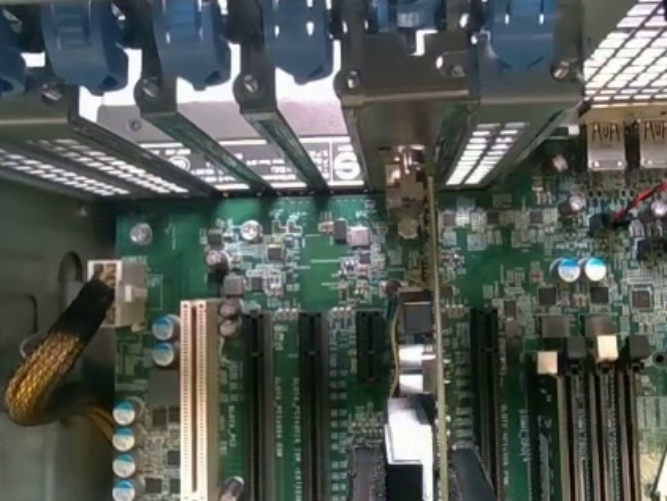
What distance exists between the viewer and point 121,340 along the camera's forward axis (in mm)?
235

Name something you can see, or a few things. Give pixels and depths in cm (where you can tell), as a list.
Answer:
- board [621, 317]: 21.9 cm
- gpu [419, 365]

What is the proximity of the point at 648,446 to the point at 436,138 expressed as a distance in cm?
14.4

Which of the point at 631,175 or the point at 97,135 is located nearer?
the point at 97,135

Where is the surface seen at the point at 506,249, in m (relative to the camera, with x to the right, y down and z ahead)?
(0.063, 0.000, 0.225)

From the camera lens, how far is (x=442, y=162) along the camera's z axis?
179mm

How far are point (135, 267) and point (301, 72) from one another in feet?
0.44

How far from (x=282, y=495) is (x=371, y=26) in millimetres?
170

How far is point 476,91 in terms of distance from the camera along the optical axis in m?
0.12

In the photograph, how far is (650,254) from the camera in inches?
8.60

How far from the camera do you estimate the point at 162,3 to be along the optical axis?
4.38 inches

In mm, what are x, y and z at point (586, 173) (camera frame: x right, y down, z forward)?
(92, -28, 222)

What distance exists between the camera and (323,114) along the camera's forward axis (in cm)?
23.6

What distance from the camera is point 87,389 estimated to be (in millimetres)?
225

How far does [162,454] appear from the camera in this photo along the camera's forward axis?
0.23 metres

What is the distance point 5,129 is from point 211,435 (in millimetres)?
132

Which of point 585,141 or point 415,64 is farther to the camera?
point 585,141
